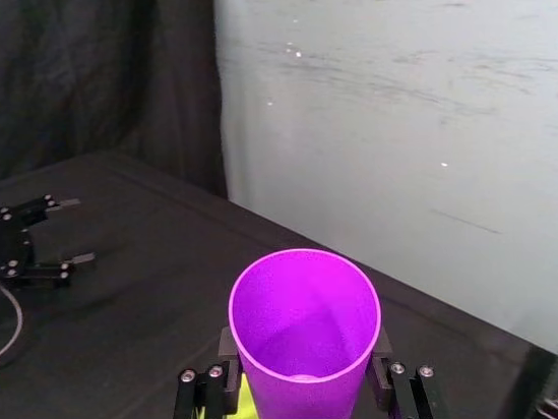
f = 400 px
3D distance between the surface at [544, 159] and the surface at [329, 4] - 42 centimeters
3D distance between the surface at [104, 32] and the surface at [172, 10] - 13 centimeters
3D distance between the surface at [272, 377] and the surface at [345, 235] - 75 centimeters
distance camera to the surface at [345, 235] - 88 centimeters
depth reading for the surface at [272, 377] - 14 centimeters
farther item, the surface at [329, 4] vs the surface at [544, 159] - the surface at [329, 4]
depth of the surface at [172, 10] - 78 centimeters
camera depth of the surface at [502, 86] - 55 centimeters
